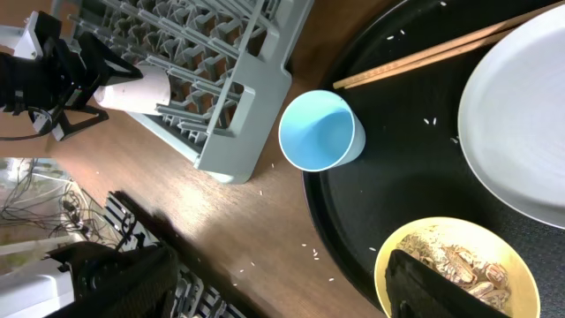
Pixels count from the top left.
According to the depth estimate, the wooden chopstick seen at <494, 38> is 0.270 m from the camera.
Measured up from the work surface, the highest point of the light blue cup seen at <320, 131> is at 0.087 m.
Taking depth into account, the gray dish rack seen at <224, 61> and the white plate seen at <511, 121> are 0.364 m apart.
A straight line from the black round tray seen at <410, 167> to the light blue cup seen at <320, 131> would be 0.105 m long.
